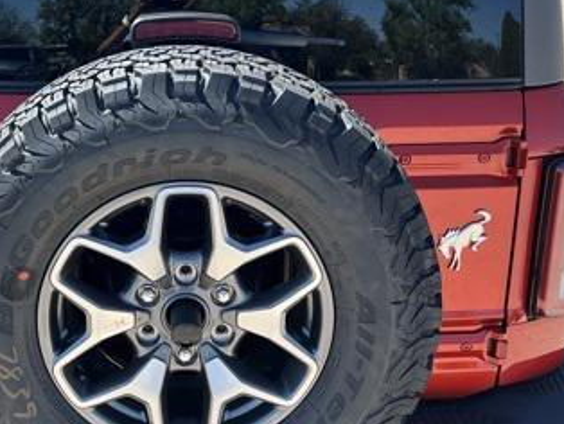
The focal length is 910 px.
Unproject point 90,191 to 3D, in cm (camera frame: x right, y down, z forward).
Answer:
(-36, -4, 171)

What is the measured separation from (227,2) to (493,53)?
63cm

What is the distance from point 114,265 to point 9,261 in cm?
26

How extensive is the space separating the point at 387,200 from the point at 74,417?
77cm

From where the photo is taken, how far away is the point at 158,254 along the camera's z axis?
180 centimetres

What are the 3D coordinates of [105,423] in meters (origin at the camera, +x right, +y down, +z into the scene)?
(-0.37, 0.44, 1.88)

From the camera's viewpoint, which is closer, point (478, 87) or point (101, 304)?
point (101, 304)

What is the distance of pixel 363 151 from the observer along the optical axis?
178 cm

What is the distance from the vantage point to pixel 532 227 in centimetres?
223

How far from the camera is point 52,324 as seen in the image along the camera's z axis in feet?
5.99

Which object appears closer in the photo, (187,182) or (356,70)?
(187,182)

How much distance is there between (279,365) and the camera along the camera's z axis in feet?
6.52

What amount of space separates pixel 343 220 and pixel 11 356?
708mm

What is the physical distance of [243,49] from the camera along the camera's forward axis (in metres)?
2.08

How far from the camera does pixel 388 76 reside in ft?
6.96

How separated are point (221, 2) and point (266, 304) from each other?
0.70 metres

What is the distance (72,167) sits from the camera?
5.52ft

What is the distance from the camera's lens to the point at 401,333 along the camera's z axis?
1.88m

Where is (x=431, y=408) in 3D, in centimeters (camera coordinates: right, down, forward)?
(36, 48, 231)

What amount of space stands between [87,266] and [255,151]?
1.54 ft
